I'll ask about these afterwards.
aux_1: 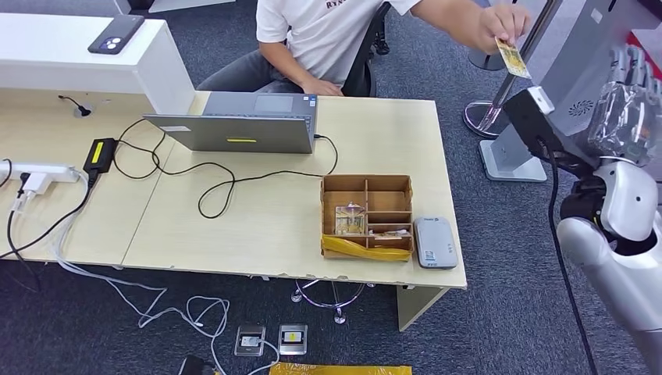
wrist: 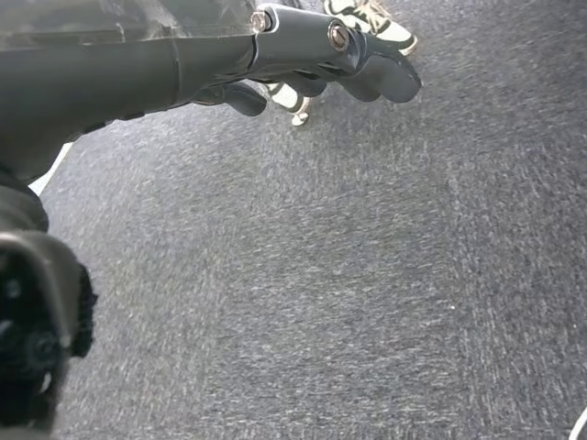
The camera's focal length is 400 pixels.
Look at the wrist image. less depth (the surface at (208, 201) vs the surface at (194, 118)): the surface at (208, 201)
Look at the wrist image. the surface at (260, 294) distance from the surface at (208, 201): 36cm
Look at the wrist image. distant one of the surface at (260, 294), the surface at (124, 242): the surface at (124, 242)
